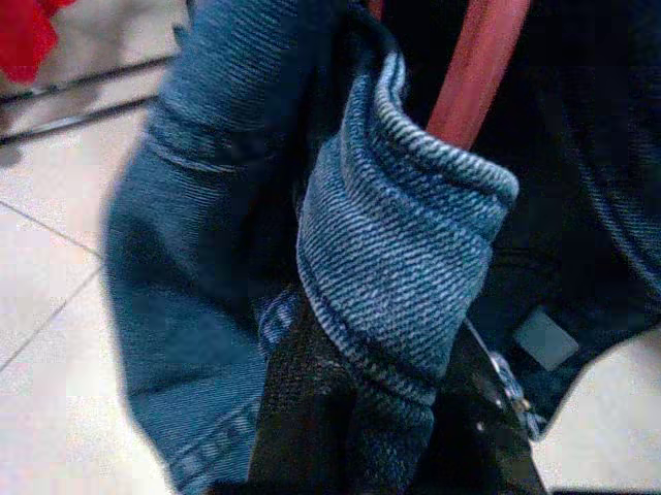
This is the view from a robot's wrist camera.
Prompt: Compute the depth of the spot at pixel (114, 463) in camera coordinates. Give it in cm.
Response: ~63.6 centimetres

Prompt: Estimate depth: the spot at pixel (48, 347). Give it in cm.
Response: ~71.7 centimetres

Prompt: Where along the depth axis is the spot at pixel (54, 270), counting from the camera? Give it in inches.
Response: ~30.8 inches

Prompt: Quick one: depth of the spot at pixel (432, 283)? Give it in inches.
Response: ~2.2 inches

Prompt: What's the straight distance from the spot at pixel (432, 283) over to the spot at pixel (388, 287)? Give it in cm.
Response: ~0.6 centimetres

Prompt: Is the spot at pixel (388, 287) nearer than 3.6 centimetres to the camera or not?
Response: Nope

